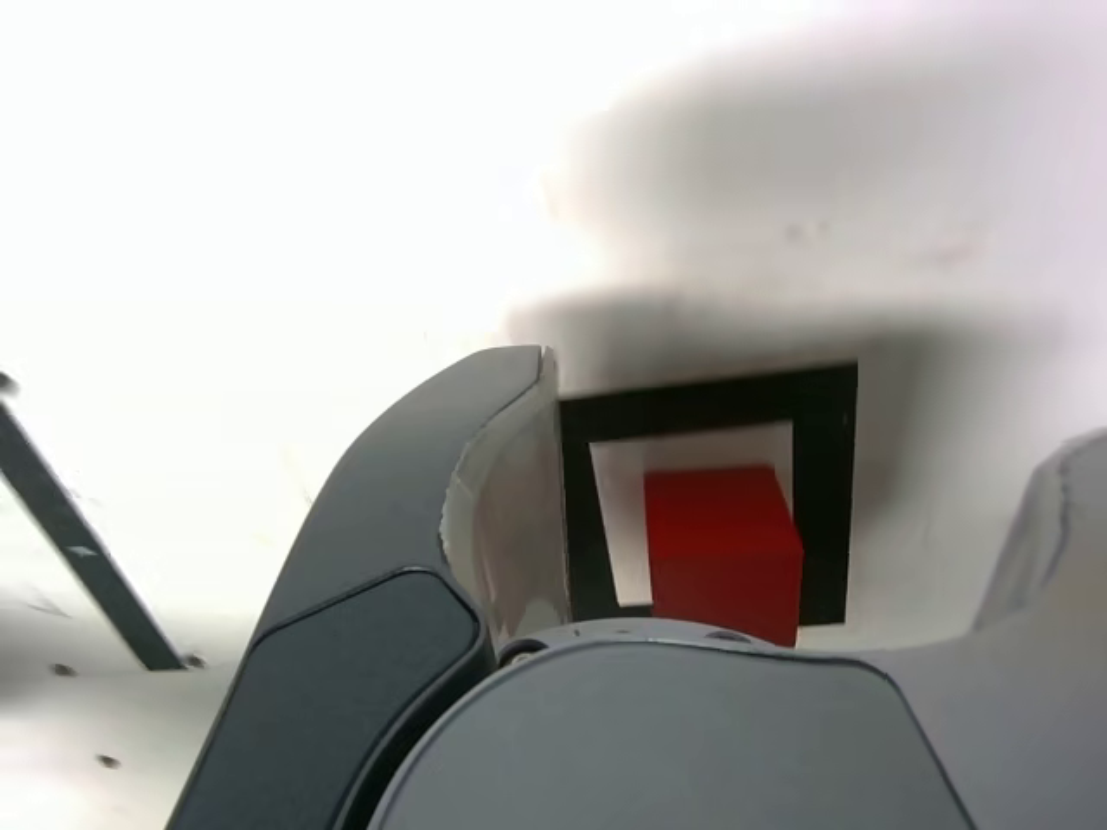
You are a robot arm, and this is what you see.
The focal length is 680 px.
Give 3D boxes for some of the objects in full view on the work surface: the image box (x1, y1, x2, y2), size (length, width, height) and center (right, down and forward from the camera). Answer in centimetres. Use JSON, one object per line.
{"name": "red cube", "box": [645, 465, 803, 647], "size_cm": [3.9, 3.1, 4.3], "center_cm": [4.8, 4.0, 20.1]}

